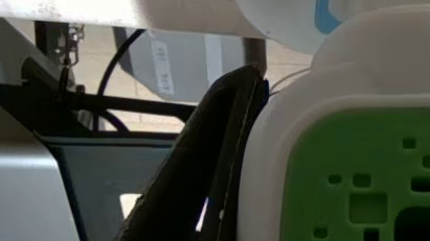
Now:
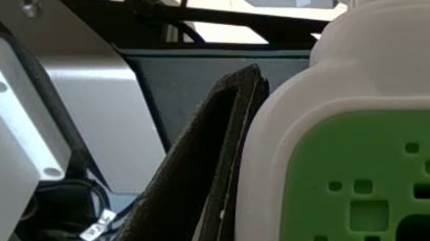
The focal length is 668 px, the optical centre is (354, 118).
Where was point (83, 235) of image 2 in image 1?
out of view
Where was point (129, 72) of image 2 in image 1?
[50, 160]
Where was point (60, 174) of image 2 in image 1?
out of view
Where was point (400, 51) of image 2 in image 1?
moved
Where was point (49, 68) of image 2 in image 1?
out of view
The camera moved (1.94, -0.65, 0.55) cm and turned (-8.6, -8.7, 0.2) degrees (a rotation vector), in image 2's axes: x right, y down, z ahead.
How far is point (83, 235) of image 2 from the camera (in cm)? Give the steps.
Match in image 1: out of view, so can't triangulate
Depth ≈ 49.5 cm
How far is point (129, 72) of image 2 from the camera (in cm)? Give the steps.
Match in image 1: (50, 160)
Lens distortion: small
Without the rotation = (50, 160) rotated by (8.6, 8.7, -0.2) degrees = (165, 61)
Shift in x = 165 - 129 = 36 px
Pixels from centre = 165 - 354 = -189 px
Depth = (focal length * move right - pixels from centre * move ahead) / shift = (668 * 1.94 - (-189) * 0.55) / 36 = (1295.92 - (-103.95)) / 36 = 1399.87 / 36 = 38.9 cm
